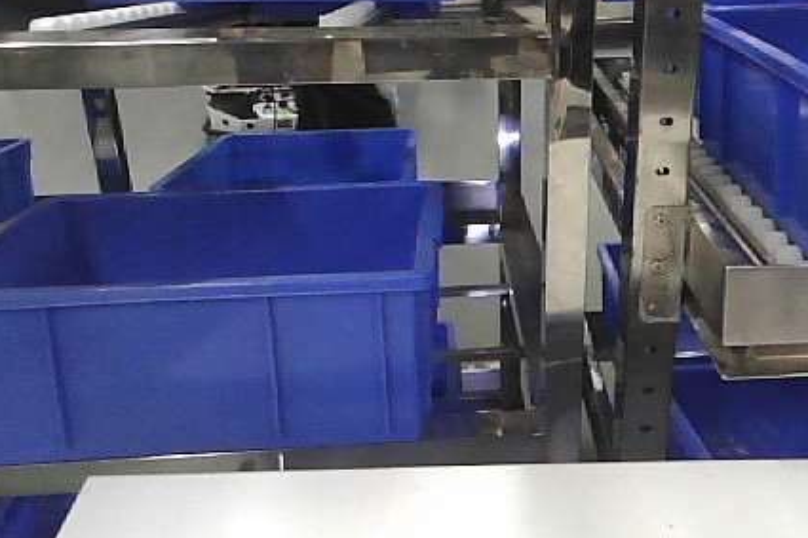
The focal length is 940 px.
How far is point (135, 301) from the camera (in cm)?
83.7
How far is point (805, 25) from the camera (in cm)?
115.8
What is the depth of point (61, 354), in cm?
84.9
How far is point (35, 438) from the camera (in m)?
0.873
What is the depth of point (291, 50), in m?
0.745
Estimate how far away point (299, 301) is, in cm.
84.2
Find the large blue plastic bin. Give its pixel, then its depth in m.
(202, 318), 0.851 m
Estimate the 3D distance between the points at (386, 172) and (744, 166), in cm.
76.3
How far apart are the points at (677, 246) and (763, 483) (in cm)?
22.3
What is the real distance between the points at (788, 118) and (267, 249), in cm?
65.8
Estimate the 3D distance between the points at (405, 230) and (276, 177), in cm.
49.8
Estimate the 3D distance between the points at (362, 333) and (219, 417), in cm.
16.0
